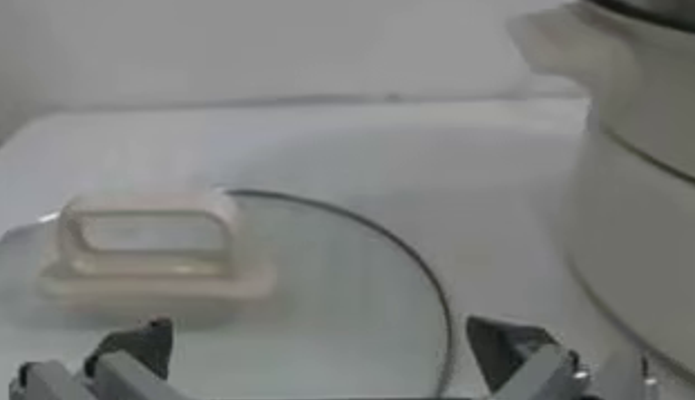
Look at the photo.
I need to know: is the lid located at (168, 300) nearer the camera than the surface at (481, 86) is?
Yes

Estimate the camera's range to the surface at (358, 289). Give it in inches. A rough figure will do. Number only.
15

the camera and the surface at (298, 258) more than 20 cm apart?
Yes

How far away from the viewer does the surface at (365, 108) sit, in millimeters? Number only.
643

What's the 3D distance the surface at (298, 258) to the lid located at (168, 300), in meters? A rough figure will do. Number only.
0.08

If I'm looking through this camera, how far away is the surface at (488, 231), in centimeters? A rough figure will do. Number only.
45

